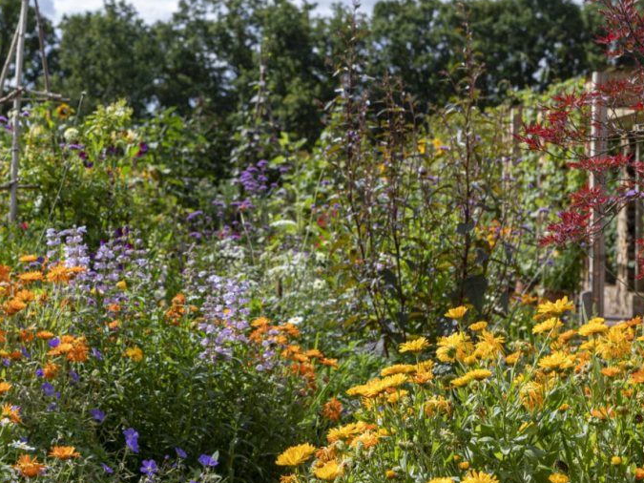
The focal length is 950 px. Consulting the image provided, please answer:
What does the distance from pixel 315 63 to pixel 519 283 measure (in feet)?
74.5

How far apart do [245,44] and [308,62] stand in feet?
7.56

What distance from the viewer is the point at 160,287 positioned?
4.77 m

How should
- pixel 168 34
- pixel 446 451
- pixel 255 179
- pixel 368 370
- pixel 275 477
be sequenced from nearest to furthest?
pixel 446 451
pixel 275 477
pixel 368 370
pixel 255 179
pixel 168 34

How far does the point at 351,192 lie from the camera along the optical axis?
15.8 ft

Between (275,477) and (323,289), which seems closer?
(275,477)

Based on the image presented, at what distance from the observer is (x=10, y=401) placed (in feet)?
9.87

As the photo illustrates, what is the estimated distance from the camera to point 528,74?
31438 millimetres

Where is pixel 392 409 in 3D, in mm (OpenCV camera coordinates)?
(191, 454, 2608)

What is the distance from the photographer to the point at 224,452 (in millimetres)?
3475

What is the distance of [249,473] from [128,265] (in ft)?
4.71

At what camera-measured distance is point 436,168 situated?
6671mm

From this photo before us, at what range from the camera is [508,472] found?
2.31 m

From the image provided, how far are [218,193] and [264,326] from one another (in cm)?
554

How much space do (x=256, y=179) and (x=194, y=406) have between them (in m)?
4.57

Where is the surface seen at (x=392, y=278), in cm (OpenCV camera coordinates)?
(34, 18, 466)

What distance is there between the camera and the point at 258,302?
4.93m

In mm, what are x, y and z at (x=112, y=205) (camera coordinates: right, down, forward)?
(-1332, -227, 5992)

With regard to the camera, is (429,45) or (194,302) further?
(429,45)

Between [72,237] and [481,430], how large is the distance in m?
2.34

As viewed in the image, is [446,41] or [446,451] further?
[446,41]

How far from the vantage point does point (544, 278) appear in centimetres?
722

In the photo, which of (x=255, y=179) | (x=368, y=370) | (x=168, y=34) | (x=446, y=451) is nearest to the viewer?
(x=446, y=451)
